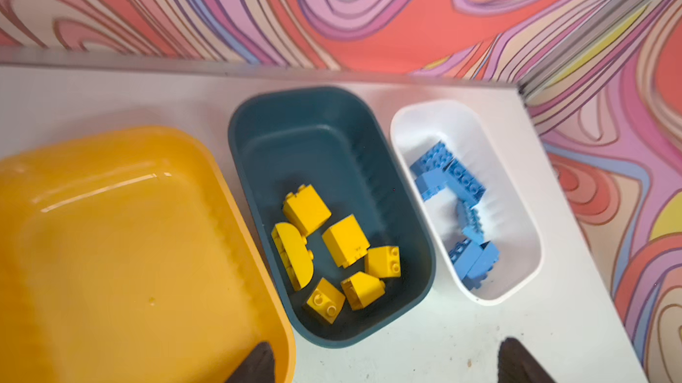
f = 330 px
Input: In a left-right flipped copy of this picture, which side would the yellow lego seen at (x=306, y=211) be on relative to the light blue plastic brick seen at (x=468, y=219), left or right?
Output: Right
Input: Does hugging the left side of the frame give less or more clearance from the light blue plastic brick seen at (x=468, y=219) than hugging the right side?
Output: More
